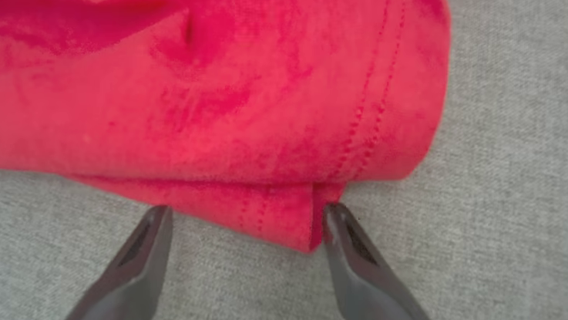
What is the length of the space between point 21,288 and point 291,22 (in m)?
0.117

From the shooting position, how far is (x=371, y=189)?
10.8cm

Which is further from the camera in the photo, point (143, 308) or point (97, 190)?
point (97, 190)

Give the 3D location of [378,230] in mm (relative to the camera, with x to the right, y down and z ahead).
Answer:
(26, 19, 103)

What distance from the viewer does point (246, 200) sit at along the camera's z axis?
106 millimetres

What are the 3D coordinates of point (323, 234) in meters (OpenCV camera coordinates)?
(0.011, 0.021, 0.103)

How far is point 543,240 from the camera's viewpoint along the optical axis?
99 millimetres

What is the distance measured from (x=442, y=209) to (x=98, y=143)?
0.320 feet

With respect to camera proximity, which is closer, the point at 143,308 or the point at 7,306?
the point at 143,308

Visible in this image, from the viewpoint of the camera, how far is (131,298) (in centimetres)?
7.7

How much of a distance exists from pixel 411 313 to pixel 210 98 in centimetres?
7.6

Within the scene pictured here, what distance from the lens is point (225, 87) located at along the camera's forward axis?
0.364 ft

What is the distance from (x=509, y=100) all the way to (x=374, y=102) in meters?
0.047

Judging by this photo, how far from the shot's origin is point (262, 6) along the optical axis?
12.5 cm

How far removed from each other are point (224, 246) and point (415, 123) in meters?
0.061

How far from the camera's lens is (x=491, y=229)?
0.332 ft

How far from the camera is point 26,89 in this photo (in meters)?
0.111

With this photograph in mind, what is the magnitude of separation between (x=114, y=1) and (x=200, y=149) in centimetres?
6.4

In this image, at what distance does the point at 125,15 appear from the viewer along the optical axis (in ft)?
0.427

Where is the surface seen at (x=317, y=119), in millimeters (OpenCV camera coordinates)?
(8, -10, 98)
